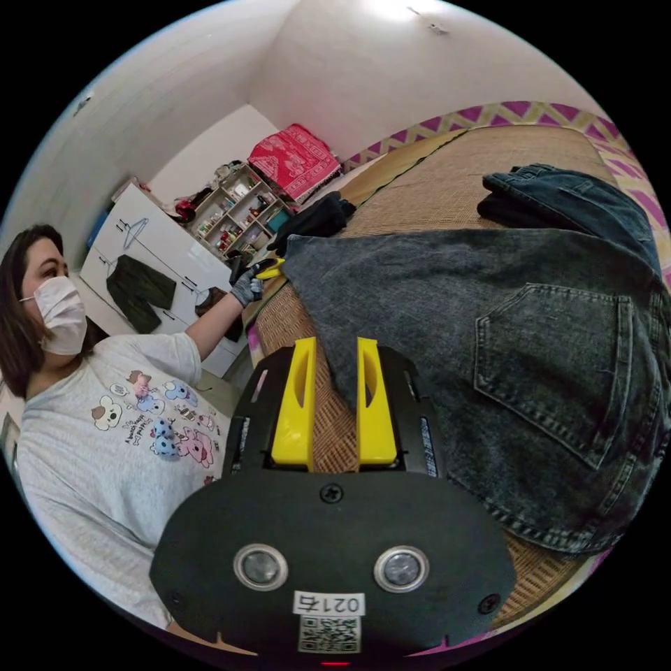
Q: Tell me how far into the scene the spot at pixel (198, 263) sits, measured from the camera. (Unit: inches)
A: I'd say 78.3 inches.
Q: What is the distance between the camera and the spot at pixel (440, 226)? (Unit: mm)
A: Around 350 millimetres.
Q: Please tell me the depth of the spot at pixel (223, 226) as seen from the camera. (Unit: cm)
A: I'd say 233.6 centimetres.
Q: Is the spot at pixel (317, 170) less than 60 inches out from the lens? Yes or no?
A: no
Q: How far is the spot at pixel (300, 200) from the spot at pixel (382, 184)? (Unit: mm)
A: About 2041 millimetres apart.
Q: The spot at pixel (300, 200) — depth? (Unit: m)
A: 2.321 metres from the camera.
